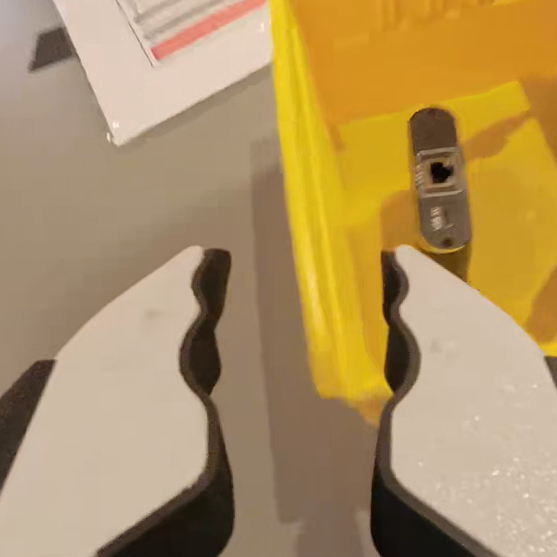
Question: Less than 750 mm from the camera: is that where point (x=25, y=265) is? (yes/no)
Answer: yes

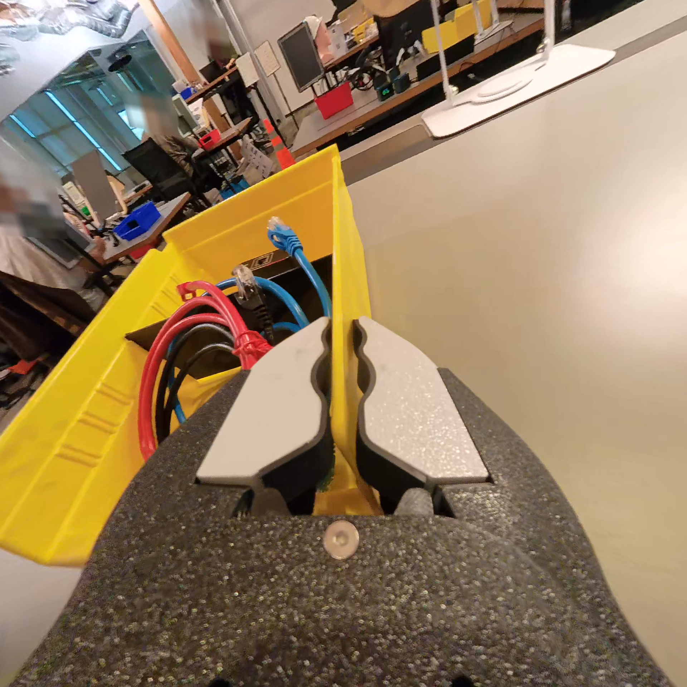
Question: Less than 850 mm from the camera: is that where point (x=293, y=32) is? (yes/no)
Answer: no

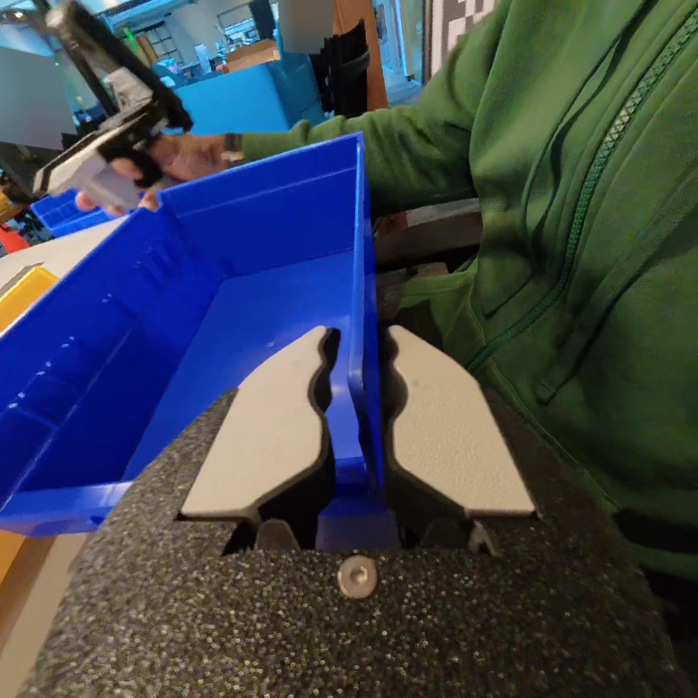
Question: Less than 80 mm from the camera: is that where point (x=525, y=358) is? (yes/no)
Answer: no

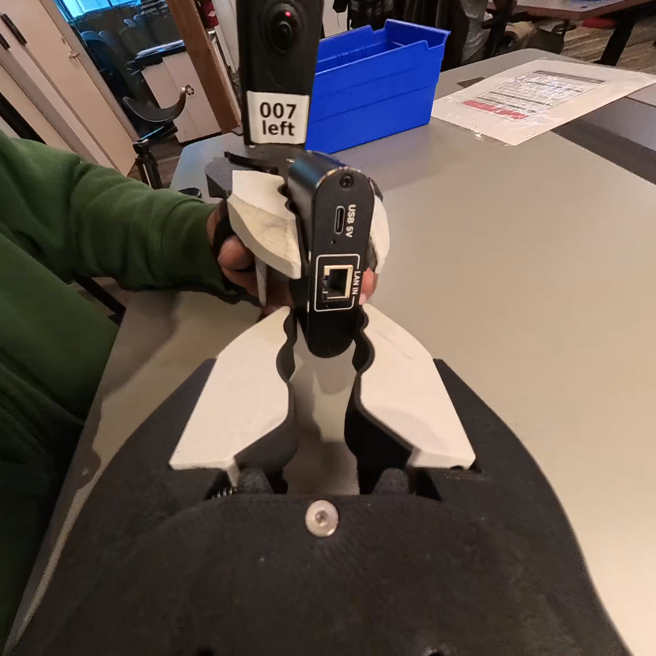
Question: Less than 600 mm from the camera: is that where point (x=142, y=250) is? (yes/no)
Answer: yes

